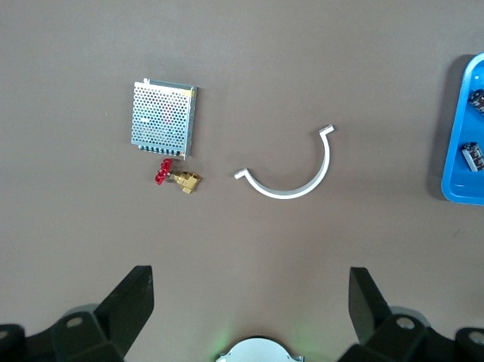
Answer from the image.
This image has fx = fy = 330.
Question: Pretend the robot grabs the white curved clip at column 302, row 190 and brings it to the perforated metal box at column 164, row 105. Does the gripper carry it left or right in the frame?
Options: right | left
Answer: left

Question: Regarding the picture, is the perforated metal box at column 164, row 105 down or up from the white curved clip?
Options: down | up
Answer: up

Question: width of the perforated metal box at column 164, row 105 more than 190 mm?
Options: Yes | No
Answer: No

